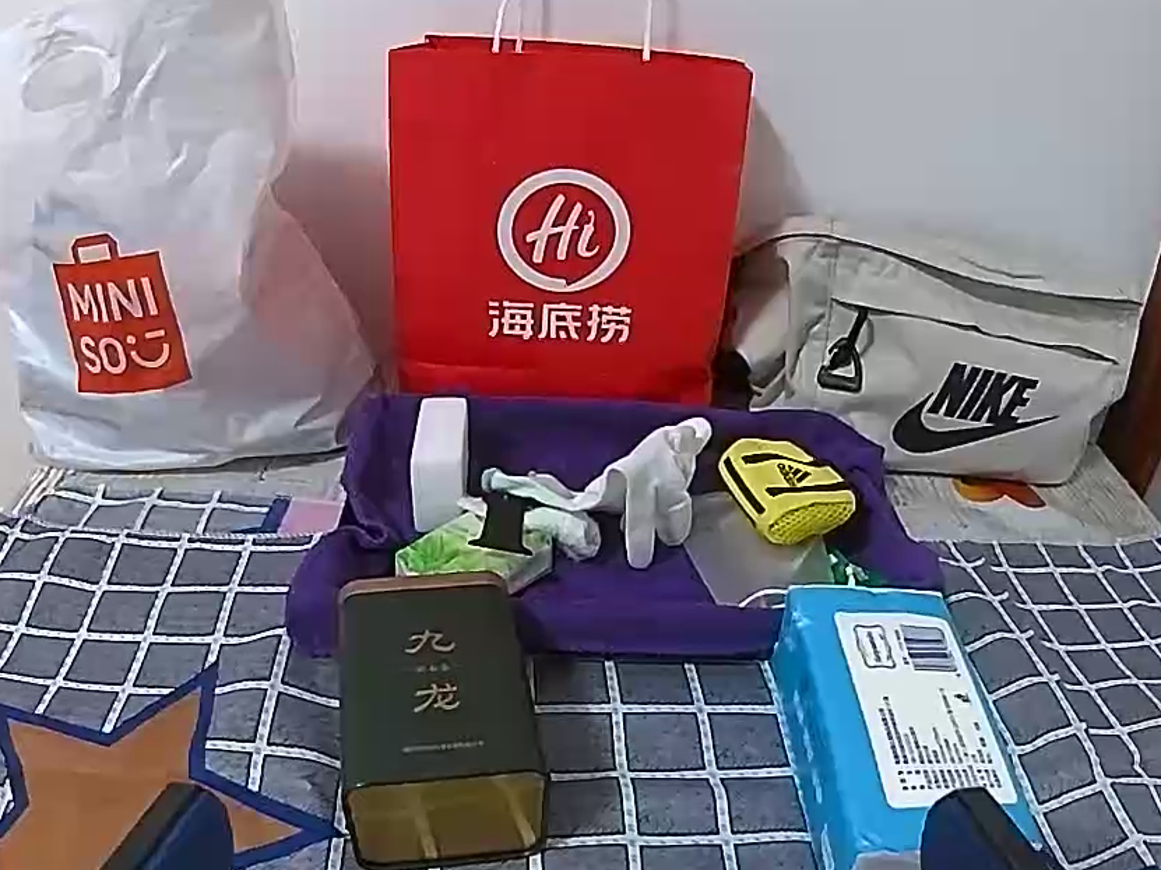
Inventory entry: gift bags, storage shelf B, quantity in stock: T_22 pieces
quick check: the grey Nike bag at (x=953, y=363) or the white glove at (x=655, y=476) closer to cam?
Answer:
Going with the white glove.
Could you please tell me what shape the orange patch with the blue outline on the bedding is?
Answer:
It is shaped like a star.
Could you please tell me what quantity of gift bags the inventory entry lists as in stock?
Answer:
The entry lists T_22 pieces in stock.
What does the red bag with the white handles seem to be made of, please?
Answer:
Paper
open gripper how much for the dark green tin at (x=439, y=715)? (Unit: cm)
Answer:
Best guess: 7.8 cm.
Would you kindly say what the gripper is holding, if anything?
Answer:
Nothing, it seems to be empty
